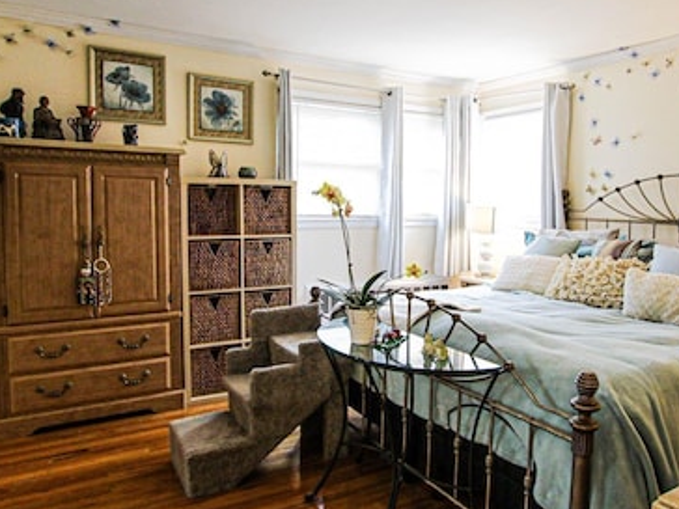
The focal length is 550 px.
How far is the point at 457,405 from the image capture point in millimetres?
2218

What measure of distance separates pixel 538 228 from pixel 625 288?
183 centimetres

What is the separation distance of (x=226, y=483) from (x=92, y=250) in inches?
66.5

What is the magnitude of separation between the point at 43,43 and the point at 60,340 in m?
1.92

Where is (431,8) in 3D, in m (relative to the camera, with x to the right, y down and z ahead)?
(0.56, -1.47, 3.22)

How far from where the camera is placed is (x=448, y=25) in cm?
352

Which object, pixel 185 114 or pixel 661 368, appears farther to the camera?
pixel 185 114

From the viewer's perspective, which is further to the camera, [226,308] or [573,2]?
[226,308]

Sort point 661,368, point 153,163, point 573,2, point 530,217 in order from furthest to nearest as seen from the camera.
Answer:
1. point 530,217
2. point 153,163
3. point 573,2
4. point 661,368

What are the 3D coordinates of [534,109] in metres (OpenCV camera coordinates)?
(1.70, -1.27, 4.62)

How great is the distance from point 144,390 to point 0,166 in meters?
1.57

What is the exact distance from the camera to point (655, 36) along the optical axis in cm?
345

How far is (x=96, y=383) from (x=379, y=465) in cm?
185

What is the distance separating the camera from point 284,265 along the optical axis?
422cm

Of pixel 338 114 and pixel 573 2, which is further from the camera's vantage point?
pixel 338 114

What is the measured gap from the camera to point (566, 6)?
120 inches

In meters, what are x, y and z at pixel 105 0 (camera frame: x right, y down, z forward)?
(-1.37, -1.51, 3.44)

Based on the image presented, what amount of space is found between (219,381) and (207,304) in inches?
21.4

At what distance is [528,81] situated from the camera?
464 cm

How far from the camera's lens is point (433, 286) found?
4.80 m

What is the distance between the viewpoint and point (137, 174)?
12.0 feet

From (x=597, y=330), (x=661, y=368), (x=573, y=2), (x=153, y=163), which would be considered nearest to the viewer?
(x=661, y=368)

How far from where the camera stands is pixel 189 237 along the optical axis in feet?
12.9
